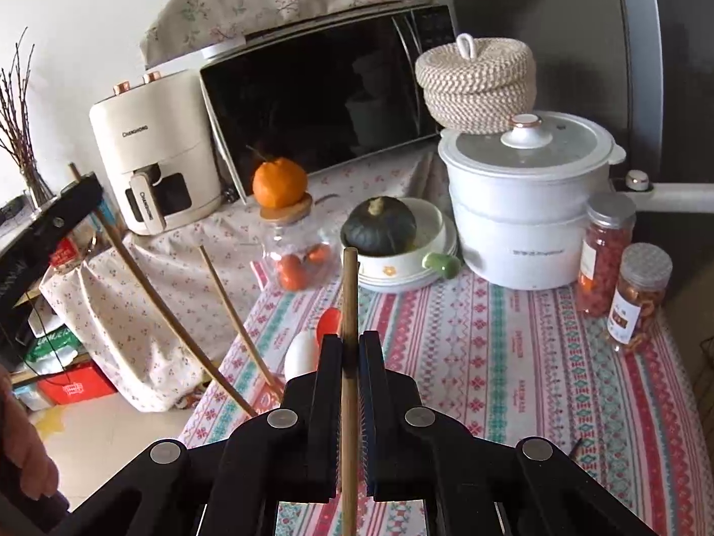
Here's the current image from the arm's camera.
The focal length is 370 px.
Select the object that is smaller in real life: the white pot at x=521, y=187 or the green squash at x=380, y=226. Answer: The green squash.
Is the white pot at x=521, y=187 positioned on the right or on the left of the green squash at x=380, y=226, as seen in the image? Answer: Right.
